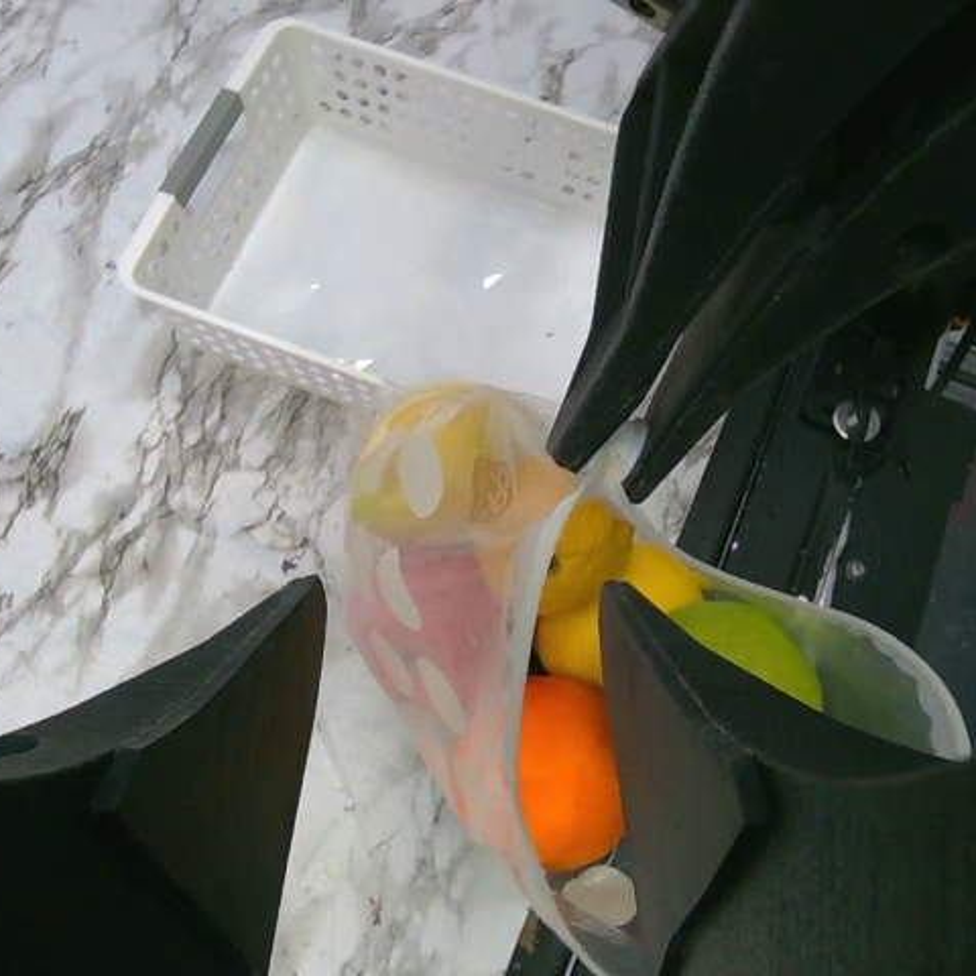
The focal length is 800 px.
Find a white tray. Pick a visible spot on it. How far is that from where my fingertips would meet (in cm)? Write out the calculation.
Where the fingertips would meet: pixel (460, 599), depth ≈ 14.9 cm
White tray: pixel (375, 218), depth ≈ 54.7 cm
Ahead = object depth - fingertip depth = 54.7 - 14.9 = 39.8 cm
Right of the fingertips ≈ -7.7 cm
Down from the fingertips ≈ -21.1 cm
Distance = √(ahead² + right² + down²) = √(39.8² + (-7.7)² + (-21.1)²) = 45.7 cm
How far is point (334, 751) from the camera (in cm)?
45.2
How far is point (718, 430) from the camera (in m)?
0.51
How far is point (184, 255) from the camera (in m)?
0.48
